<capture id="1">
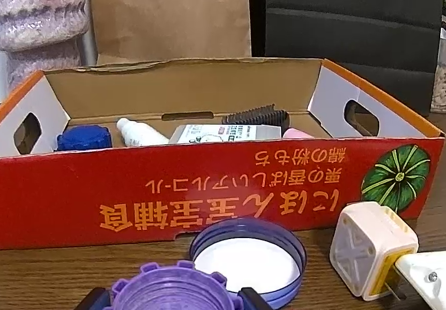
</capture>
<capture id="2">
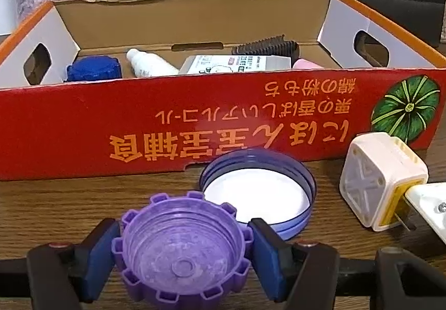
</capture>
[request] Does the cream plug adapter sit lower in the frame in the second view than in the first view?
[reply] No
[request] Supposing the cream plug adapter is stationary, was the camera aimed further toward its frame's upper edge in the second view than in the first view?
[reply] No
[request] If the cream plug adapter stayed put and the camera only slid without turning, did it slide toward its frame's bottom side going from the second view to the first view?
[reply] No
